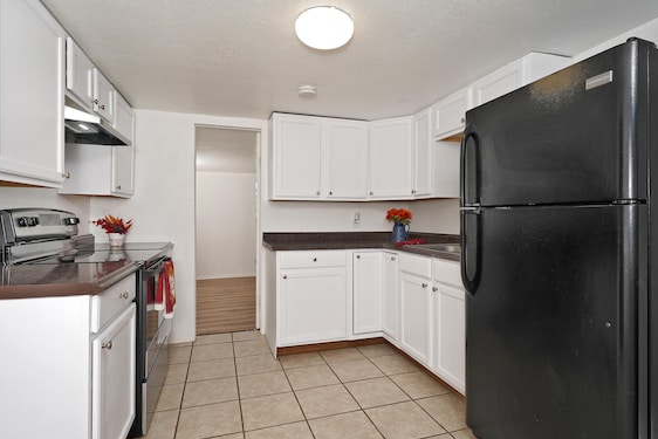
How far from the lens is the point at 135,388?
170 centimetres

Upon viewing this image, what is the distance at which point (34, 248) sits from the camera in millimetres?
1774

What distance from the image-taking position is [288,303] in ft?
9.00

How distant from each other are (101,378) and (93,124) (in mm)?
1383

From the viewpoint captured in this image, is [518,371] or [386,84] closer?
[518,371]

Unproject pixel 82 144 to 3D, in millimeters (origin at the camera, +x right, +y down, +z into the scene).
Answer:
(-1766, -536, 2441)

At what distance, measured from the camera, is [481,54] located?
202 cm

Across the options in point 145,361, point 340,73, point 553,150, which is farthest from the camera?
point 340,73

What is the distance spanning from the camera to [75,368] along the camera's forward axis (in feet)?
3.72

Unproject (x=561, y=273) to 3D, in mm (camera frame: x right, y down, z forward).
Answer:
(840, 195, 1240)

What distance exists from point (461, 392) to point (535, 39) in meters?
2.02

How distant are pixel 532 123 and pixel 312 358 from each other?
2.26m

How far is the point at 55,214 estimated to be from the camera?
203 centimetres

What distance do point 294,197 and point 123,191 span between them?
1374 mm

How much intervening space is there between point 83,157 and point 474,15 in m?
2.63

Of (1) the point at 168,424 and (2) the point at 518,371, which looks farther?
(1) the point at 168,424

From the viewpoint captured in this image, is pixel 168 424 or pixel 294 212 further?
pixel 294 212

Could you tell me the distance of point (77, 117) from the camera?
175cm

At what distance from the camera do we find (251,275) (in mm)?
6424

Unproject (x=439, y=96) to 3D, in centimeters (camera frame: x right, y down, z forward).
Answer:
(87, -97, 271)

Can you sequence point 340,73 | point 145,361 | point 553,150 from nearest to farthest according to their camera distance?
point 553,150 → point 145,361 → point 340,73

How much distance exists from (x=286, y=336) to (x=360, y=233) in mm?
1369

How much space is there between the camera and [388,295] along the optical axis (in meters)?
2.89
